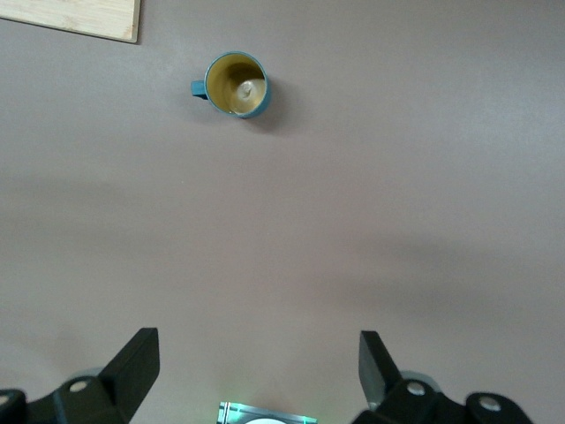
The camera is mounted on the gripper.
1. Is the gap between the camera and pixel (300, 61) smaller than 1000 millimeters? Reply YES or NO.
YES
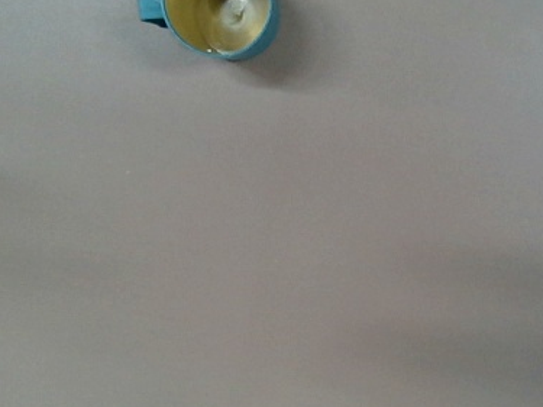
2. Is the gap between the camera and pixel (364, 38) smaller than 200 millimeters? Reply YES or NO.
NO
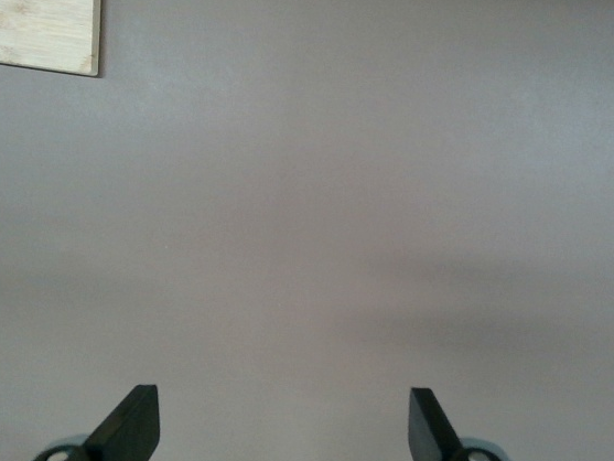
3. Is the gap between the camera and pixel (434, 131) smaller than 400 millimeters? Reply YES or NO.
NO
